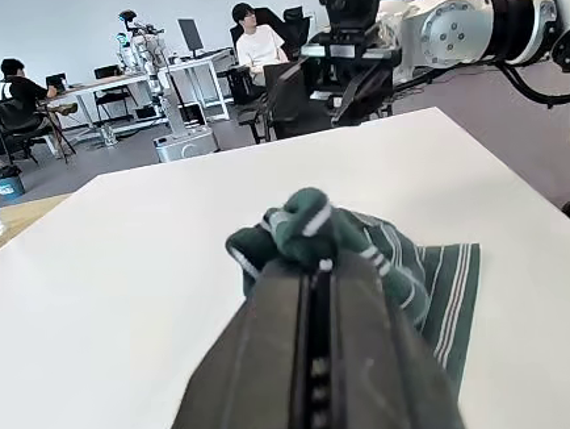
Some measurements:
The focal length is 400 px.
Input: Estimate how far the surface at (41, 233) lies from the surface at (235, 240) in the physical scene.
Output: 590 mm.
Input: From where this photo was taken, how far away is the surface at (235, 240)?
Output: 102 mm.
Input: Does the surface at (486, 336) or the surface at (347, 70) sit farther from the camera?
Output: The surface at (347, 70).
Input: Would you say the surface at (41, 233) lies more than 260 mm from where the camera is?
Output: Yes.
